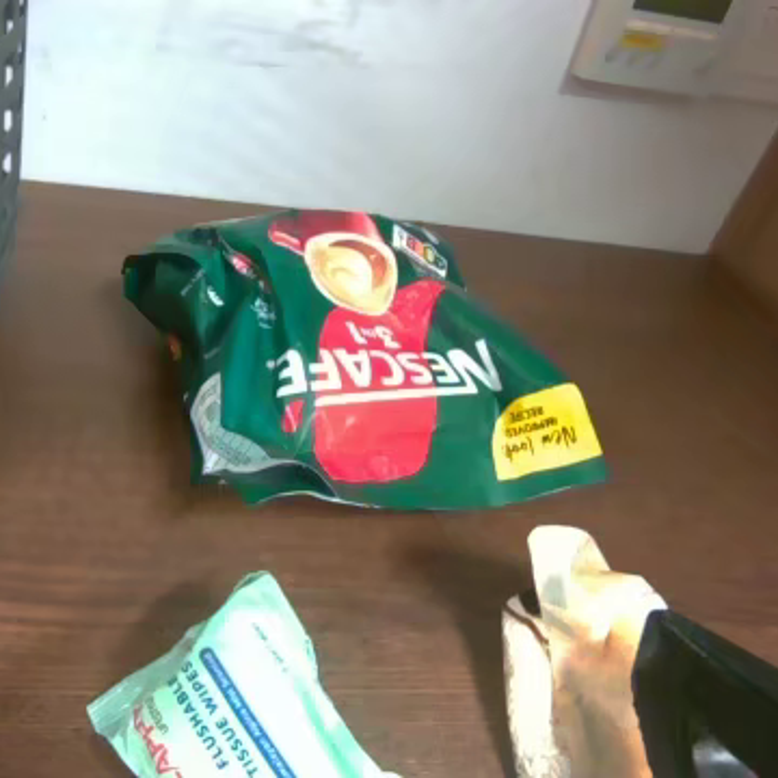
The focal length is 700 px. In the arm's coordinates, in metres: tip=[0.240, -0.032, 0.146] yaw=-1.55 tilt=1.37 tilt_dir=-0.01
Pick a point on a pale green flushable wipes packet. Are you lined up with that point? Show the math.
Pale green flushable wipes packet: at (240, 703)
Where the gripper would land if lowered straight down: below the image
Gap right in the image ≈ 0.004 m
Gap up in the image ≈ 0.058 m
Image right, in the arm's axes = (cos(yaw), sin(yaw)) = (cos(-1.55), sin(-1.55)) = (0.021, -1.000)
Image up, in the arm's axes = (-sin(yaw), cos(yaw)) = (1.000, 0.021)
Move = gap right · image right + gap up · image up = 0.004 · (0.021, -1.000) + 0.058 · (1.000, 0.021) = (0.058, -0.003) m
Target = tip + move = (0.240, -0.032) + (0.058, -0.003) = (0.298, -0.035) m
Length of the move = √(0.058² + (-0.003)²) = 0.058 m
Lined up (within 0.02 m)? 0.058 ≥ 0.02, so no
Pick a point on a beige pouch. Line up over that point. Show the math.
Beige pouch: at (578, 647)
Where the gripper would land if lowered straight down: below the image
Gap right in the image ≈ 0.126 m
Gap up in the image ≈ 0.093 m
Image right, in the arm's axes = (cos(yaw), sin(yaw)) = (cos(-1.55), sin(-1.55)) = (0.021, -1.000)
Image up, in the arm's axes = (-sin(yaw), cos(yaw)) = (1.000, 0.021)
Move = gap right · image right + gap up · image up = 0.126 · (0.021, -1.000) + 0.093 · (1.000, 0.021) = (0.096, -0.124) m
Target = tip + move = (0.240, -0.032) + (0.096, -0.124) = (0.336, -0.156) m
Length of the move = √(0.096² + (-0.124)²) = 0.157 m
Lined up before the move (within 0.02 m)? 0.157 ≥ 0.02, so no
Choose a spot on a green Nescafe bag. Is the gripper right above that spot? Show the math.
Green Nescafe bag: at (357, 355)
Where the gripper would land if lowered straight down: below the image
Gap right in the image ≈ 0.047 m
Gap up in the image ≈ 0.218 m
Image right, in the arm's axes = (cos(yaw), sin(yaw)) = (cos(-1.55), sin(-1.55)) = (0.021, -1.000)
Image up, in the arm's axes = (-sin(yaw), cos(yaw)) = (1.000, 0.021)
Move = gap right · image right + gap up · image up = 0.047 · (0.021, -1.000) + 0.218 · (1.000, 0.021) = (0.219, -0.042) m
Target = tip + move = (0.240, -0.032) + (0.219, -0.042) = (0.459, -0.074) m
Length of the move = √(0.219² + (-0.042)²) = 0.223 m
Lined up (within 0.02 m)? 0.223 ≥ 0.02, so no
